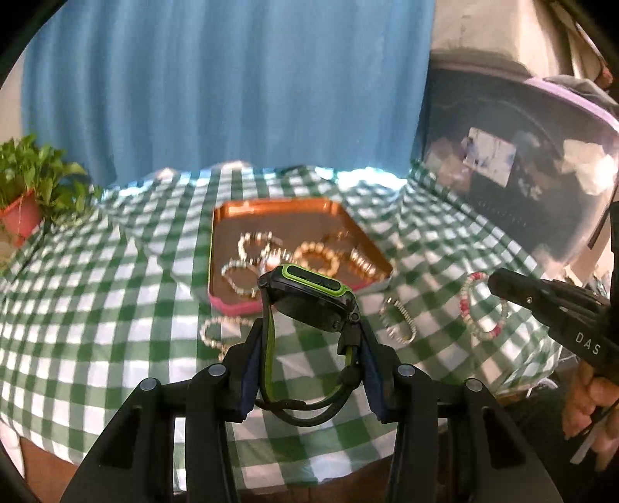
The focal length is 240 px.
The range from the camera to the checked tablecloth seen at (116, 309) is 231 millimeters.
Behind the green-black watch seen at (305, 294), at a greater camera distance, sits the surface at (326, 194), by 422 millimeters.
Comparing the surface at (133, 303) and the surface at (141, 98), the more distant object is the surface at (141, 98).
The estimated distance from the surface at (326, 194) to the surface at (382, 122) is 288 millimeters.
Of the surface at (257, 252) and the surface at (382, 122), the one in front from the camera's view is the surface at (257, 252).
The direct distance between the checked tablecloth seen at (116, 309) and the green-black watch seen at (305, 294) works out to 287 millimeters.
